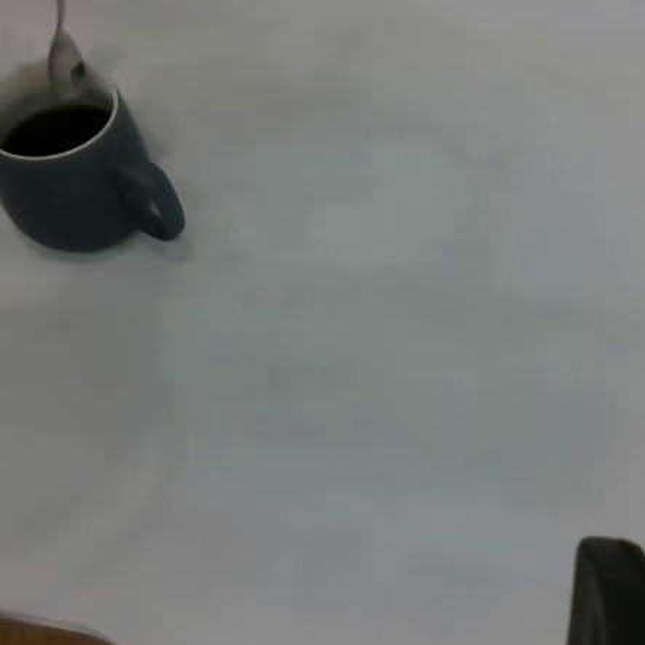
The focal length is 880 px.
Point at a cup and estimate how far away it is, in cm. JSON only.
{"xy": [79, 200], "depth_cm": 53.9}
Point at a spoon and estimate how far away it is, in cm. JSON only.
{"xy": [66, 64], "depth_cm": 55.1}
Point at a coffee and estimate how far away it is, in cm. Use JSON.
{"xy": [56, 130], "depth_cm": 57.3}
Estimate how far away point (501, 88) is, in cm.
66.1
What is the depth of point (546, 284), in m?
0.571
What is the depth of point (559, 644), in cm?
45.6
